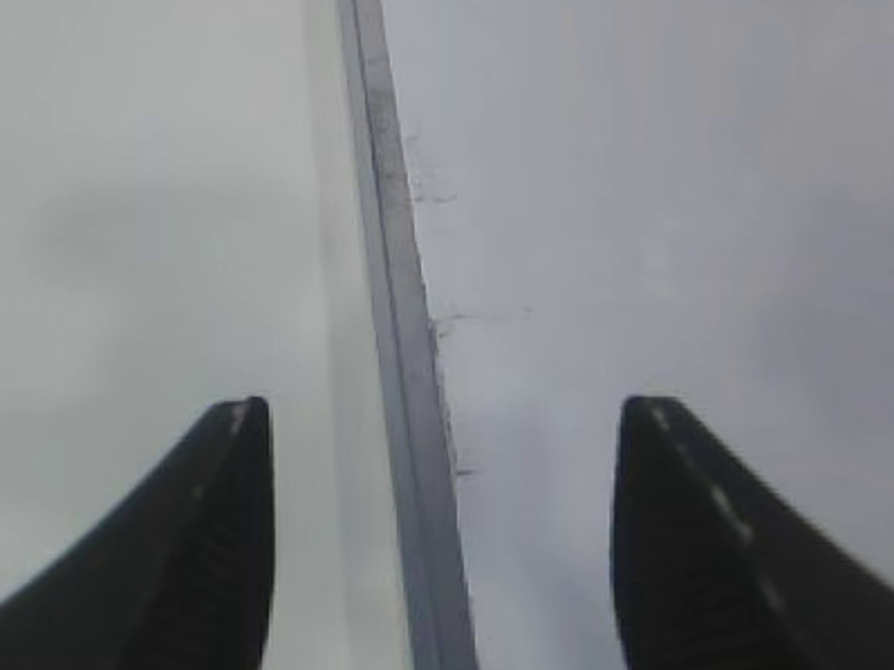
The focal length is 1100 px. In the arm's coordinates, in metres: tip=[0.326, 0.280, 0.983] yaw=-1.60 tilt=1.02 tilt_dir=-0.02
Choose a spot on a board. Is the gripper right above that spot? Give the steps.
Board: pixel (751, 117)
Spot straight below the gripper: below the picture
Offset right in the picture ≈ 0.114 m
Offset up in the picture ≈ 0.219 m
Picture right, in the arm's axes = (cos(yaw), sin(yaw)) = (cos(-1.60), sin(-1.60)) = (-0.029, -1.000)
Picture up, in the arm's axes = (-sin(yaw), cos(yaw)) = (1.000, -0.029)
Move = offset right × picture right + offset up × picture up = 0.114 × (-0.029, -1.000) + 0.219 × (1.000, -0.029) = (0.216, -0.120) m
Goal = tip + move = (0.326, 0.280) + (0.216, -0.120) = (0.542, 0.160) m
Length of the move = √(0.216² + (-0.120)²) = 0.247 m
Lined up (within 0.02 m)? 0.247 ≥ 0.02, so no
